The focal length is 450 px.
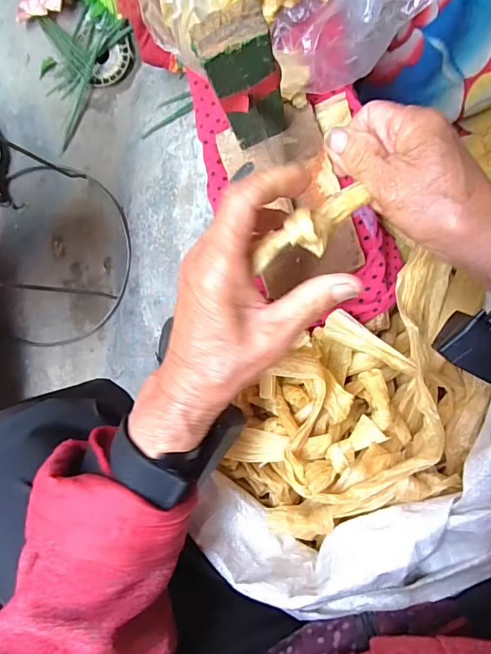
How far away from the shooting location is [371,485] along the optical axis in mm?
324

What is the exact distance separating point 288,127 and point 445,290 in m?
0.173

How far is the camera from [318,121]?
0.350m

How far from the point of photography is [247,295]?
23.7 centimetres

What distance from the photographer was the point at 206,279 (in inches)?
9.10

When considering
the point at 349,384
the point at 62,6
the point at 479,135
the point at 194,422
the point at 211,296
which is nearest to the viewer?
the point at 211,296

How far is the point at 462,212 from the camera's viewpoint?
0.227 meters

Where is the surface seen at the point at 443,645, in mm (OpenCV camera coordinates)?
(103, 165, 226)

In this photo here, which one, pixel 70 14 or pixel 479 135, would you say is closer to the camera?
pixel 479 135

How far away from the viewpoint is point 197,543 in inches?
14.34

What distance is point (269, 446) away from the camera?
1.191ft

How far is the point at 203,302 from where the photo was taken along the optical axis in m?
0.236

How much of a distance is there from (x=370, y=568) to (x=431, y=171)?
0.850 ft

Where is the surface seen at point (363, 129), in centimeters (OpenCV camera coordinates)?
(7.1, -11.9, 27.1)

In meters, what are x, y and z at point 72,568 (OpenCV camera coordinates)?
(-0.096, 0.136, 0.257)

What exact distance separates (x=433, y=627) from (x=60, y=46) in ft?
3.407

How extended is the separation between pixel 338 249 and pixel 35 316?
2.400ft

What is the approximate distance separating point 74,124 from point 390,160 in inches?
31.33

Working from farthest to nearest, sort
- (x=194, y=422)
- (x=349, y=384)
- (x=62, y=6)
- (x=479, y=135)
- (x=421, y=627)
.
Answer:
(x=62, y=6), (x=479, y=135), (x=349, y=384), (x=421, y=627), (x=194, y=422)

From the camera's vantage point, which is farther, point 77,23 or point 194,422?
point 77,23

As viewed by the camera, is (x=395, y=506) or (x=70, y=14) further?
(x=70, y=14)

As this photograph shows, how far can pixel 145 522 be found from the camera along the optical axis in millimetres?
257

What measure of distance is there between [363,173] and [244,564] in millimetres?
304
